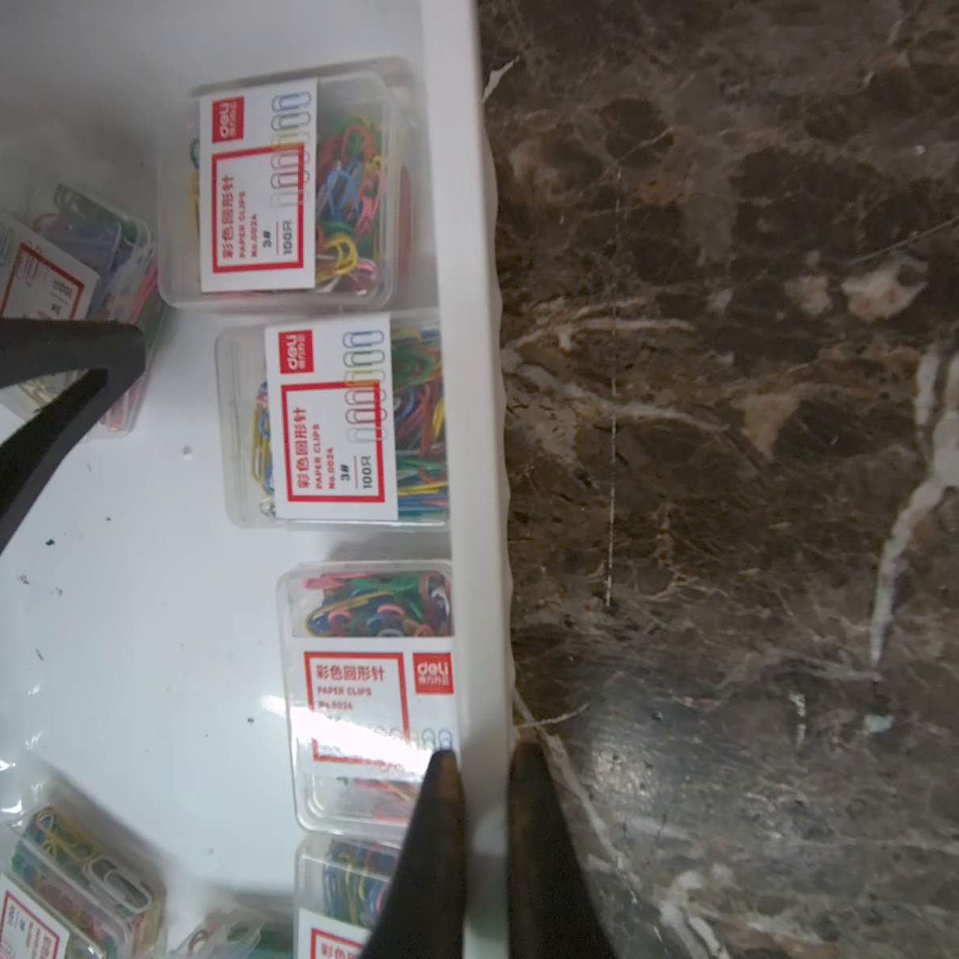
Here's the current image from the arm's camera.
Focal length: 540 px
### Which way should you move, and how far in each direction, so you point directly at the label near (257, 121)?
left by 5.8cm, up by 10.2cm

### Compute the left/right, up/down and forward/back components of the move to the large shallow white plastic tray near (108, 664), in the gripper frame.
left by 13.4cm, down by 5.2cm, forward by 7.8cm

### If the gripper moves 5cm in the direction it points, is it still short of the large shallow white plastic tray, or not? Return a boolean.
true

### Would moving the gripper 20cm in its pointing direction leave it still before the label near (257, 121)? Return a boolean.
false

